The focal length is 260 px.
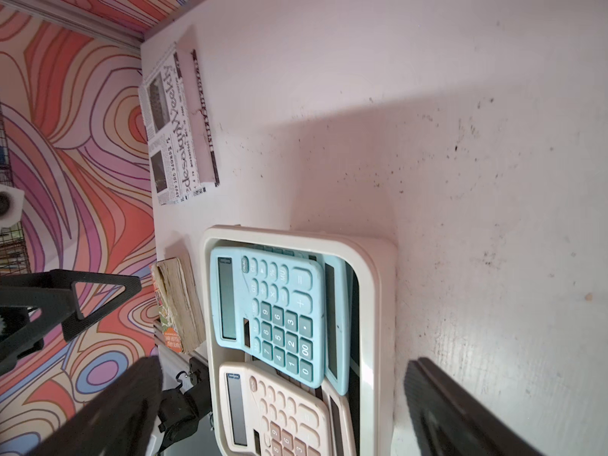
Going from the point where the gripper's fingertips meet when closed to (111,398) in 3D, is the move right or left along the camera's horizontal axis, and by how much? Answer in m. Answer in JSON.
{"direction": "left", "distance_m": 0.050}

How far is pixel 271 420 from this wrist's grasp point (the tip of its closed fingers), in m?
0.252

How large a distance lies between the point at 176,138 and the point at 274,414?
0.468 meters

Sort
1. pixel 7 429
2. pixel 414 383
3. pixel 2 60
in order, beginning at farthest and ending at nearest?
pixel 7 429, pixel 2 60, pixel 414 383

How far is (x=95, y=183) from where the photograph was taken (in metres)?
0.600

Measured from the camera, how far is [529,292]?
0.826 ft

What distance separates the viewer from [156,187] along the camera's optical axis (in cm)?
56.2

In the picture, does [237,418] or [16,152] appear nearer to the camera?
[237,418]

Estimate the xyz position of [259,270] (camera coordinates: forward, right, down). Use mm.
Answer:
(273, -49, 43)

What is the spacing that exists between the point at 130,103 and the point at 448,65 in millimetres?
725

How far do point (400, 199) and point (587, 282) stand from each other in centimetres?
16.4

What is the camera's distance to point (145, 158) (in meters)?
0.688

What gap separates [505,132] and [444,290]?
0.512 ft

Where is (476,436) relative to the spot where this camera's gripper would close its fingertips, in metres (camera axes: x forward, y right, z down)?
(-0.029, 0.048, -0.002)

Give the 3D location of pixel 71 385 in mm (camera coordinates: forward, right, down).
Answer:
(600, -581, 368)

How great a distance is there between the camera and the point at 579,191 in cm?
22.6

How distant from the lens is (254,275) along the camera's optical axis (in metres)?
0.279

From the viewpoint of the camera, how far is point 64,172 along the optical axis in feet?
1.796

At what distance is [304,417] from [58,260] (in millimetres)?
652

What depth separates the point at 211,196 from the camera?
1.688 ft

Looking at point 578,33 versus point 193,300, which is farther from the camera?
point 193,300

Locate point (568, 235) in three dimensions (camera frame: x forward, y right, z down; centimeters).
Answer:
(23.3, 22.5, 0.6)

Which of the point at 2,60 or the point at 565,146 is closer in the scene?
the point at 565,146

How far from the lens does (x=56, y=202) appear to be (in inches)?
21.35

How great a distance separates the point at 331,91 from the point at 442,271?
24.7 cm

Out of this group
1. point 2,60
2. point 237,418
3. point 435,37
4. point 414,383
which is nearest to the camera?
point 414,383

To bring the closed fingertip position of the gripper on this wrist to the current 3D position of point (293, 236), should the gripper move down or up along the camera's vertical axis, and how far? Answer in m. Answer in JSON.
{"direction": "up", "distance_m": 0.044}
